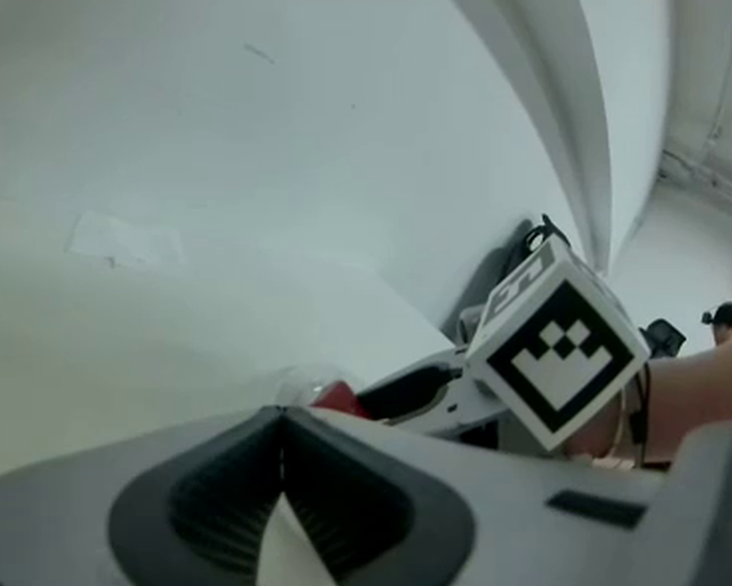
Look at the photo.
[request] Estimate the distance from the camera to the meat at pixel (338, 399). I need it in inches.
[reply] approximately 9.4 in
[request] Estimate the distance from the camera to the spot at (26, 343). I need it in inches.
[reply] approximately 4.8 in
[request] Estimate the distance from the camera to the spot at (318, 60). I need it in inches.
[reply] approximately 13.7 in
